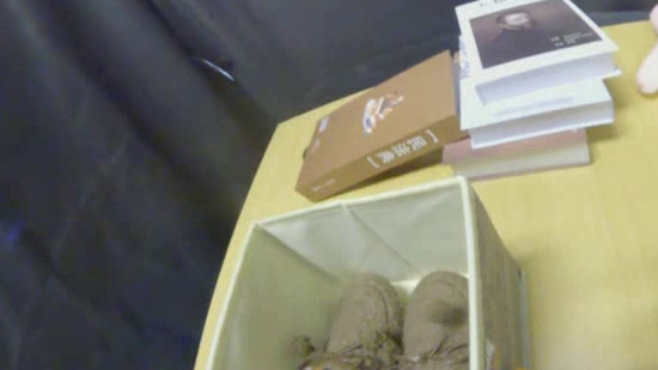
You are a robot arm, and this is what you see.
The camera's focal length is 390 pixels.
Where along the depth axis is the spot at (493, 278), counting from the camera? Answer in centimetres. That's 21.7 cm.
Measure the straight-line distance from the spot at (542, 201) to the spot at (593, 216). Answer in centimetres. About 6.0 cm, straight-line.
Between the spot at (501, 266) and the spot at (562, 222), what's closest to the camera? The spot at (501, 266).
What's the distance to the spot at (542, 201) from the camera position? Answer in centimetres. It's roughly 37.1 cm from the lens.
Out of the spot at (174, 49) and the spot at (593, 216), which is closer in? Pretty sure it's the spot at (593, 216).
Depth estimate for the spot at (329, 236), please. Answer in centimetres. Looks like 33.3 cm.
